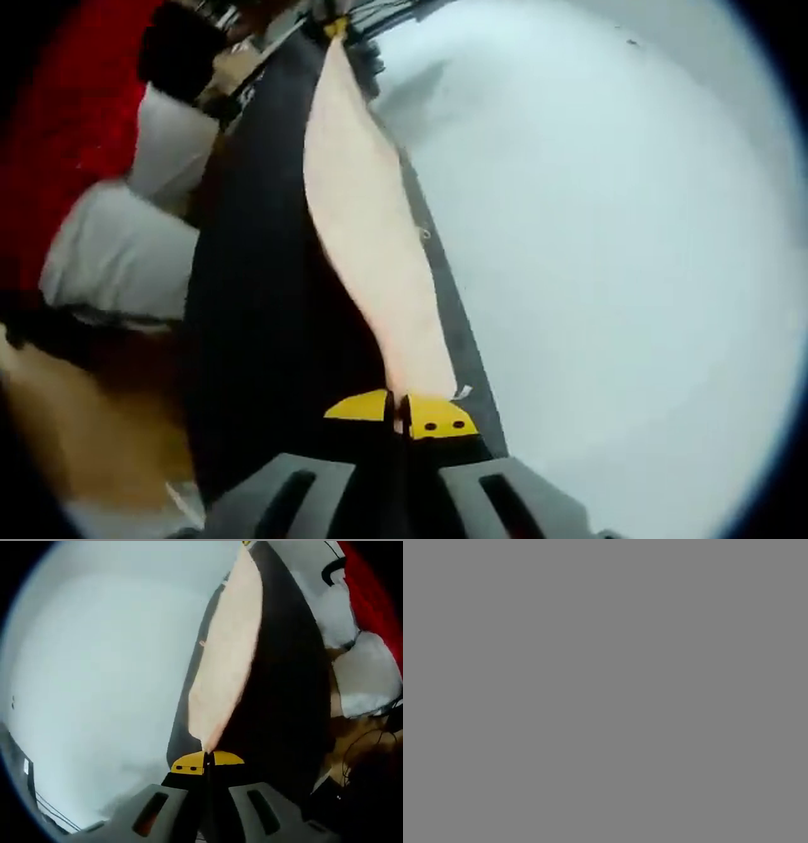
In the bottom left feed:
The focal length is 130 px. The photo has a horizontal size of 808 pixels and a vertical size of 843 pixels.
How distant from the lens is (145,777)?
1.952 feet

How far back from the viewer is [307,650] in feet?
0.384

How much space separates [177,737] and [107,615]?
2.851ft

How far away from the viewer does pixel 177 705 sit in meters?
0.735

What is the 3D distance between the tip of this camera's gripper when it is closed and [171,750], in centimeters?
52.8

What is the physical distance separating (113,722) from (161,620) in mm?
687

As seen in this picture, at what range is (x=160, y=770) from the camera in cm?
64.2

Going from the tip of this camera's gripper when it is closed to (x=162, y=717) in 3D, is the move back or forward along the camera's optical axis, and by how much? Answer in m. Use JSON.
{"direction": "forward", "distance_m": 0.567}

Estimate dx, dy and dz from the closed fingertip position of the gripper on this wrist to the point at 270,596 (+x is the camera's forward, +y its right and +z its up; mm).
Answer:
(71, 139, 250)

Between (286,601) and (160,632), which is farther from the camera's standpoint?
(160,632)

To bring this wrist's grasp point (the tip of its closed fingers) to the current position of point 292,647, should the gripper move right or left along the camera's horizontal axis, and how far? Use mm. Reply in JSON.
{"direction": "right", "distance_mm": 119}

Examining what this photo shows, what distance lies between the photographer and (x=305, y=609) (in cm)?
11.9

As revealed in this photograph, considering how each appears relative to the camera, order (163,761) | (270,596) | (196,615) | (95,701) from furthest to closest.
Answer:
(196,615) → (163,761) → (95,701) → (270,596)

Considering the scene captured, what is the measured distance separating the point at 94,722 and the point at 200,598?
3.804 feet

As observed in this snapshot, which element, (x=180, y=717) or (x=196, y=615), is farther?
(x=196, y=615)

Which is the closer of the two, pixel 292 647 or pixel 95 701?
pixel 292 647

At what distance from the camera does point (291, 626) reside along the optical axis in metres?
0.145

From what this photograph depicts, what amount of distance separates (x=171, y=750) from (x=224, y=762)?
1.871ft

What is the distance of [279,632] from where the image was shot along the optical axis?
16.9 cm

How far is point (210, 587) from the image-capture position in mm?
801

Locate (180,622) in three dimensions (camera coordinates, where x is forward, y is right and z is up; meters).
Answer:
(0.800, -0.166, 0.478)

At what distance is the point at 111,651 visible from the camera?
0.600 meters

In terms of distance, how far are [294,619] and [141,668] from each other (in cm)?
71.7

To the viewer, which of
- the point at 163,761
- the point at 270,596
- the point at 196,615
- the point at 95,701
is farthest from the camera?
the point at 196,615

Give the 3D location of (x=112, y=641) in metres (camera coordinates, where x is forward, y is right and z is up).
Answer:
(0.603, -0.546, 0.307)

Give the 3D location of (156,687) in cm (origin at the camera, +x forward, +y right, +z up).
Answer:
(69.6, -26.9, 3.3)

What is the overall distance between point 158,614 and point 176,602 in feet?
0.595
